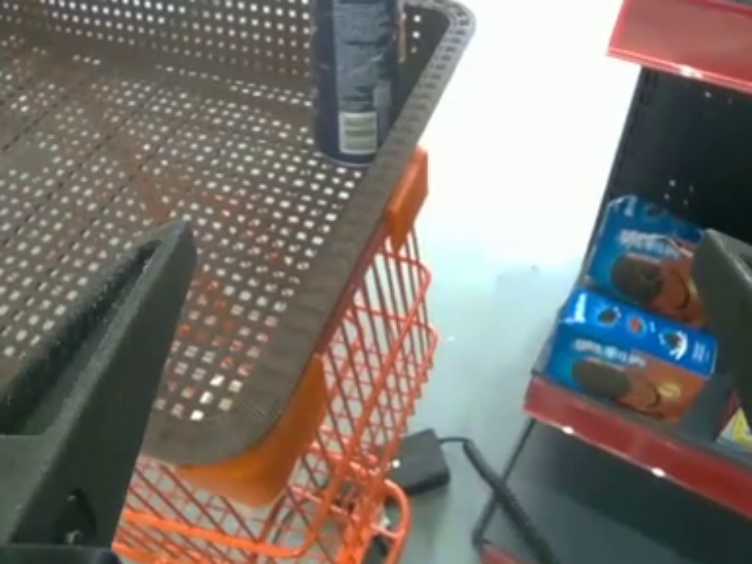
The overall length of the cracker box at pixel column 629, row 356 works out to 129 mm.
